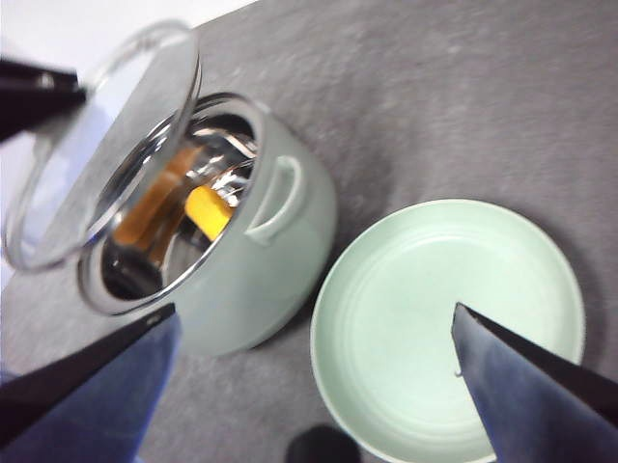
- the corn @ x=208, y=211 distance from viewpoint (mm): 435
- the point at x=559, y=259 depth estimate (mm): 286
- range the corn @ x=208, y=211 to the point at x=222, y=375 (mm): 164
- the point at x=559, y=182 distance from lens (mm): 338
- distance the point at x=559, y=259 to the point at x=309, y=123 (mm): 357
